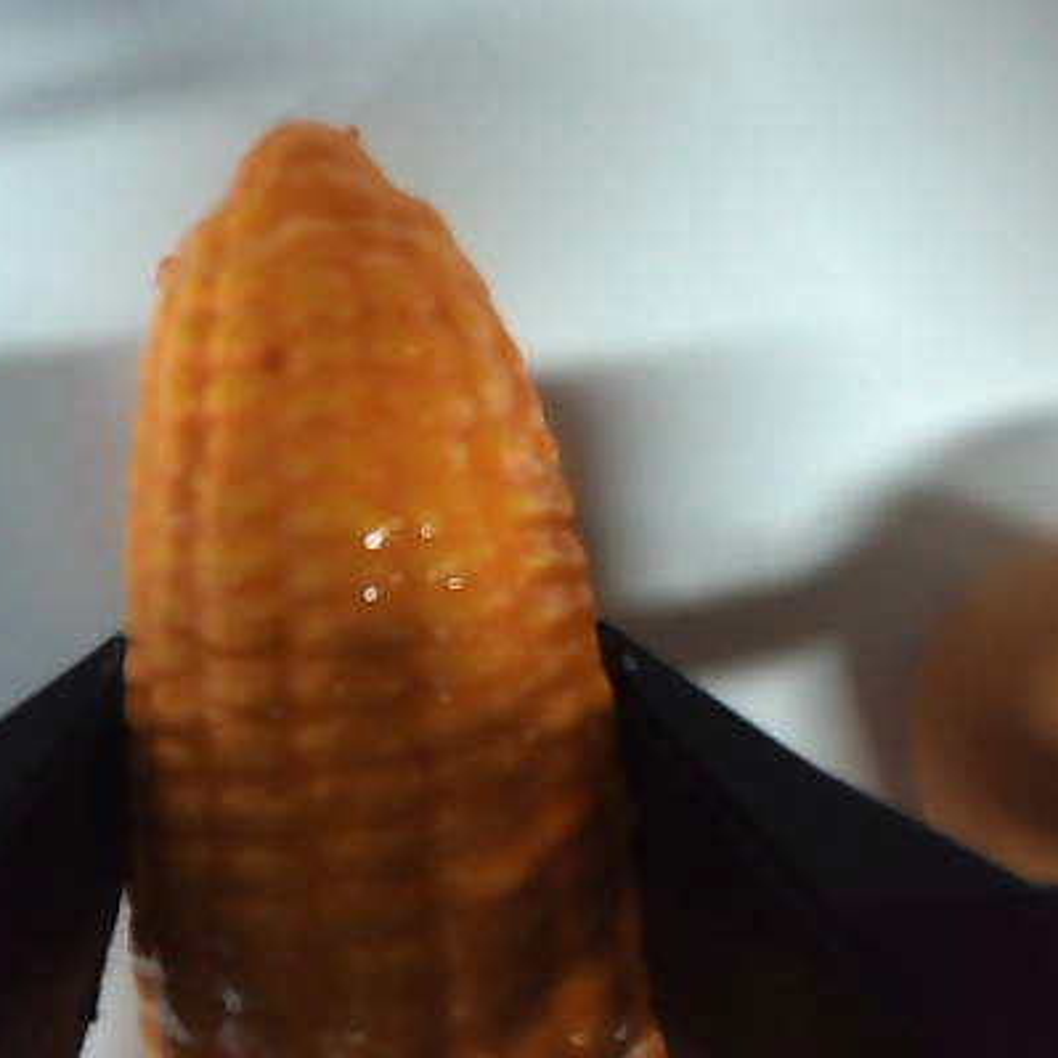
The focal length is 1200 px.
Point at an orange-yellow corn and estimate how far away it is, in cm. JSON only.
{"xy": [383, 865], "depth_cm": 9.5}
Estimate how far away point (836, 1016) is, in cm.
7.7
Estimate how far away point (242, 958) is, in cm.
9.7
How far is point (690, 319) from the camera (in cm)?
15.2
